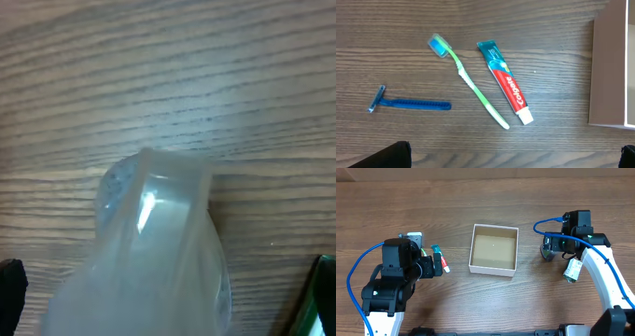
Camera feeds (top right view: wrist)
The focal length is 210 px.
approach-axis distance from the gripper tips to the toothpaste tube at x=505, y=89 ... 0.209 metres.
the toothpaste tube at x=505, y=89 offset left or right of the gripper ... Left 0.016 metres.
